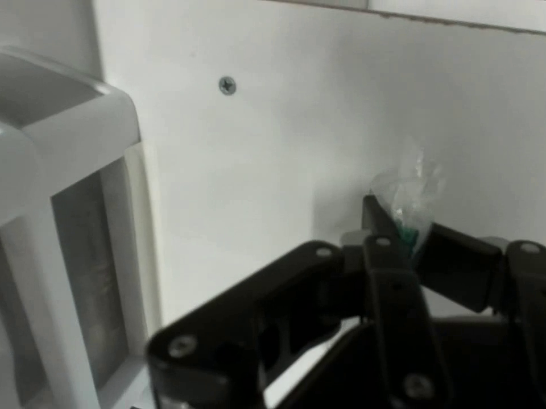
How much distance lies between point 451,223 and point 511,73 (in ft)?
0.208

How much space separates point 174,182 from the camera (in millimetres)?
216

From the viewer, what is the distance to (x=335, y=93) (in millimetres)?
164

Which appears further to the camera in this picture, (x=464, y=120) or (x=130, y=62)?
(x=130, y=62)

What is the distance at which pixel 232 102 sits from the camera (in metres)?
0.183

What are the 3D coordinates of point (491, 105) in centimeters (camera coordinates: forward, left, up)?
(14.6, -7.9, 3.6)

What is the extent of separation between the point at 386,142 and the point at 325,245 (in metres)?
0.065

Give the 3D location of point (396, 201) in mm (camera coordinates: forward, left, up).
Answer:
(151, -46, 1)

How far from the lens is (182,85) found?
18.8 cm

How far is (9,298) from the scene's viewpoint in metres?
0.184

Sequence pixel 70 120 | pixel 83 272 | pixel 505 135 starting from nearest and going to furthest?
pixel 505 135
pixel 70 120
pixel 83 272

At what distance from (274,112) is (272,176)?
0.101ft

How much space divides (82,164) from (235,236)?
0.078 m

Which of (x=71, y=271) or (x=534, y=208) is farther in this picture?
(x=71, y=271)

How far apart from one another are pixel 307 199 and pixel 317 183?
0.034 feet

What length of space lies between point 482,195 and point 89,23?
0.597 ft

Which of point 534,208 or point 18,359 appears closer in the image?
point 534,208

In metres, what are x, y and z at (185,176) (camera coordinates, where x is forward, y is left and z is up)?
(0.211, 0.043, 0.014)

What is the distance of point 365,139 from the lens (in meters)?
0.169

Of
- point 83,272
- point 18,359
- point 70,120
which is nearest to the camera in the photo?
point 70,120

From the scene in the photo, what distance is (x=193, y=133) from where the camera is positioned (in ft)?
0.648

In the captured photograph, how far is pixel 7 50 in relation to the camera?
0.693ft

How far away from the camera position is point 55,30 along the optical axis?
0.198 m
